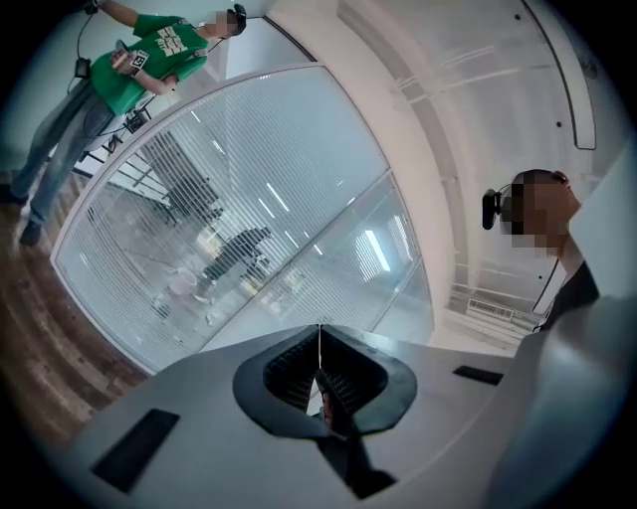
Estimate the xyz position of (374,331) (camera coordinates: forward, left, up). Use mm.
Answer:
(1304, -546, -761)

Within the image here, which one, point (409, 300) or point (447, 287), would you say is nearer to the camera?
point (409, 300)

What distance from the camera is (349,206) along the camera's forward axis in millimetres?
963

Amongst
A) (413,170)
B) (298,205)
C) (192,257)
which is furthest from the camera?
(413,170)

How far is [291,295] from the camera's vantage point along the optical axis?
84.9cm

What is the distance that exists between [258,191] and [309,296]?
668 millimetres

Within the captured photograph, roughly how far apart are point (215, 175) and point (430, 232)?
2143 mm

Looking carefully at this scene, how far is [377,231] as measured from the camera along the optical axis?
1.13m

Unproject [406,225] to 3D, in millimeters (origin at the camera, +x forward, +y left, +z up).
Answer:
(1333, -863, 271)

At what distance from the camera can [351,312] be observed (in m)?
1.11

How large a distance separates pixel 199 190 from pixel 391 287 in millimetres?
1590

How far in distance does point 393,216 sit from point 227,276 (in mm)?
1308

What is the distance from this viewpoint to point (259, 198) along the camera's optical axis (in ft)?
2.33

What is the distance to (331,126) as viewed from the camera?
83.0 centimetres

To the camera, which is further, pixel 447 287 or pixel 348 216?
pixel 447 287

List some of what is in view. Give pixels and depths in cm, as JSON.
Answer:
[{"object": "blinds", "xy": [198, 198], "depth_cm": 57.1}]

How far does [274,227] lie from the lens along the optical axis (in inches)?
30.30

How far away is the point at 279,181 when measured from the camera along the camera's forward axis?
74.4cm
